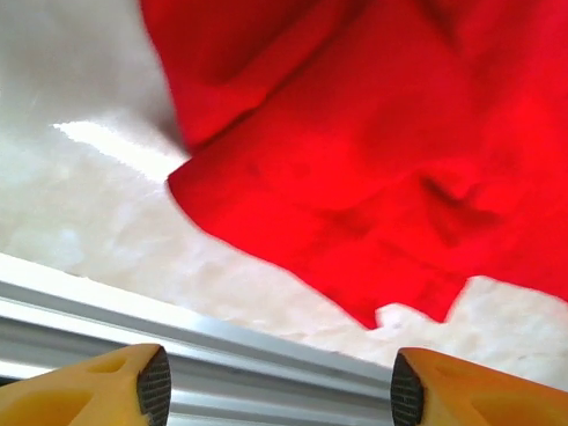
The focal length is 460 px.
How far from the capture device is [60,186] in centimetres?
13.1

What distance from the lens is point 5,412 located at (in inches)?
2.56

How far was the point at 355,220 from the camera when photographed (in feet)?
0.55

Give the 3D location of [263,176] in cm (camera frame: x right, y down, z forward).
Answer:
(-0.6, -1.1, 13.7)

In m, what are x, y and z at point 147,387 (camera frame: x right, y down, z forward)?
(-0.024, 0.031, 0.081)

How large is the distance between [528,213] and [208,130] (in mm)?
174

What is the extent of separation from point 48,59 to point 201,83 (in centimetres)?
3.8

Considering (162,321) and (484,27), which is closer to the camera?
(484,27)

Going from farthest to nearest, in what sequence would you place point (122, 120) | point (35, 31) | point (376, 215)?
point (376, 215)
point (122, 120)
point (35, 31)

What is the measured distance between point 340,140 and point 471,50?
1.99 inches

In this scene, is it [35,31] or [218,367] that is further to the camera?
[218,367]

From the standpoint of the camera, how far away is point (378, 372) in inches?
11.04

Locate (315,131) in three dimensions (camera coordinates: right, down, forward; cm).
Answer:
(0.9, -2.4, 13.3)

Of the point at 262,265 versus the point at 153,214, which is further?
the point at 262,265

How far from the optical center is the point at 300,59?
0.12 metres

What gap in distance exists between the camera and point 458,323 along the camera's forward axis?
11.17 inches

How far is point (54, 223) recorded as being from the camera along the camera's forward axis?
0.14m

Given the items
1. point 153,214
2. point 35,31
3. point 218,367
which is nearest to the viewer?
point 35,31

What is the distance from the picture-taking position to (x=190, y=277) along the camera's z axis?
0.17 metres

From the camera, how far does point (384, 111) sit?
0.458 ft

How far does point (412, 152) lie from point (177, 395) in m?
0.15

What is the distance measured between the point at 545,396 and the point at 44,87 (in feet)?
0.41
